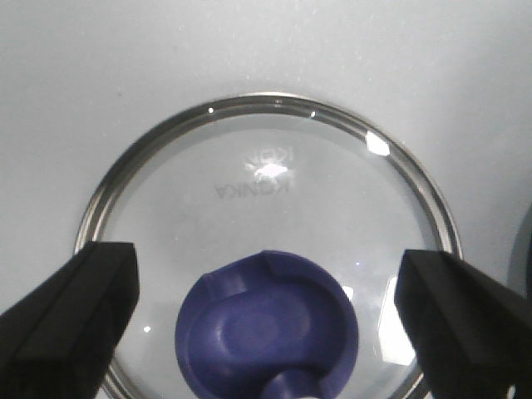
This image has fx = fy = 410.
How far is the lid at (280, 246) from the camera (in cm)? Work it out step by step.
Physical span ≈ 17.7 cm
Edge pixels: (76, 246), (459, 246)
Apparent span = 459 - 76 = 383 px
Depth = focal length * physical span / apparent span = 410 * 17.7 / 383 = 18.9 cm
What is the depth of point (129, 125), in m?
0.190
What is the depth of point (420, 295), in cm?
9.3
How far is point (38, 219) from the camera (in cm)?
19.4
